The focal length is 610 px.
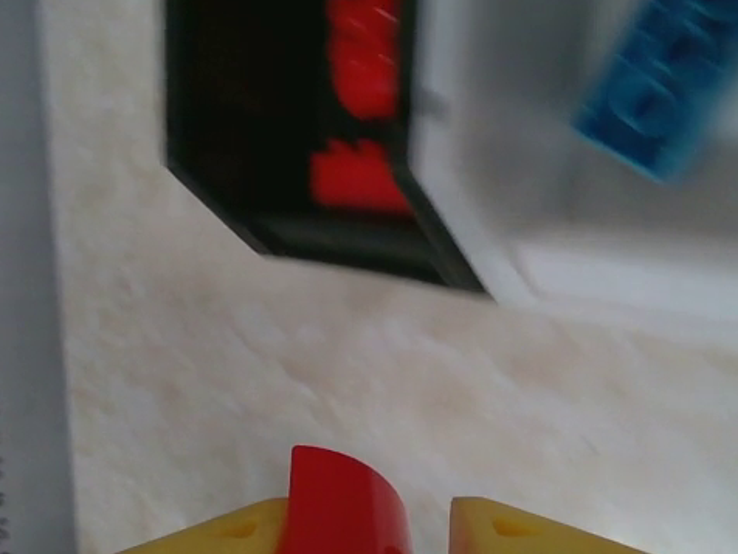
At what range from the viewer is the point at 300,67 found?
26.8cm

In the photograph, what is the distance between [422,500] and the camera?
27.0 centimetres

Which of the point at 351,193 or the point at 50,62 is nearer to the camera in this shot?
the point at 351,193

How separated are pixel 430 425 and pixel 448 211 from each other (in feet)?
0.421

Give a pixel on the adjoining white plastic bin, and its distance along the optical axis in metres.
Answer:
(620, 267), 0.160 metres

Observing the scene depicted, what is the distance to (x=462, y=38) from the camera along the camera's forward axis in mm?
148

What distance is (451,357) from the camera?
252 millimetres

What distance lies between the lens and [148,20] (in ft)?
1.231

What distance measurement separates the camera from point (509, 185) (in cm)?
17.5

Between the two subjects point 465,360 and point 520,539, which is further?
point 465,360

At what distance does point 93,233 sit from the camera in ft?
1.478

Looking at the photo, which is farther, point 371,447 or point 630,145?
point 371,447

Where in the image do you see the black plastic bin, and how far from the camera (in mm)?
(341,247), 231 mm

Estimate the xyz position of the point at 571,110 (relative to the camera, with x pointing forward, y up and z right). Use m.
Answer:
(0.198, 0.054, 0.065)

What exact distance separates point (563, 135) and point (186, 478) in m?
0.327

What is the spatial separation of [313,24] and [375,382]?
0.162m

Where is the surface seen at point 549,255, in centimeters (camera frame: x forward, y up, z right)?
(17.2, 0.6, 5.1)

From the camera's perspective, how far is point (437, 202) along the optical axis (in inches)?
6.38

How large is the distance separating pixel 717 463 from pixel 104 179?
15.89 inches
